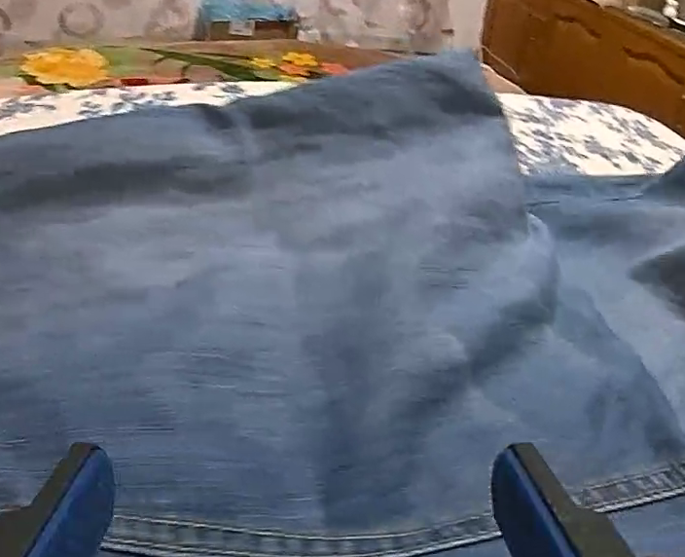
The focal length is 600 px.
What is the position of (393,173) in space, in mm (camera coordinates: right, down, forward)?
(22, -44, 251)

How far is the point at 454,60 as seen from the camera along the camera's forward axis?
0.870 feet

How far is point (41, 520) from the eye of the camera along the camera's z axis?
0.262 feet

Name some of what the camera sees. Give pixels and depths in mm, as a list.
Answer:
- pants (276, 318): 202 mm

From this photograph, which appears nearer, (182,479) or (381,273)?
(182,479)

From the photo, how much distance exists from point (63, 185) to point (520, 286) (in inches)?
7.29

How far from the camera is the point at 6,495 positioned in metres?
0.13

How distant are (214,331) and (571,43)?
198.8 cm

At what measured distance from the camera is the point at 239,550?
13.7 centimetres

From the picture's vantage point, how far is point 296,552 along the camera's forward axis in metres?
0.14

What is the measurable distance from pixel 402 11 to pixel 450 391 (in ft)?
7.20

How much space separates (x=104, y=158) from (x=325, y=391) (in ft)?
0.43

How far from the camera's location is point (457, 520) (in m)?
0.15

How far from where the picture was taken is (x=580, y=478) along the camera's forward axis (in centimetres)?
16.9

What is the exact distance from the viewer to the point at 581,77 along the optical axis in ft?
5.91

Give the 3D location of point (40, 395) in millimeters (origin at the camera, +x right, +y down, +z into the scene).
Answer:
(-89, 34, 160)

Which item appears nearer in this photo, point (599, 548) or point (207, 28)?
point (599, 548)

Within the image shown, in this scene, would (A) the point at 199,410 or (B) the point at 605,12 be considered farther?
(B) the point at 605,12
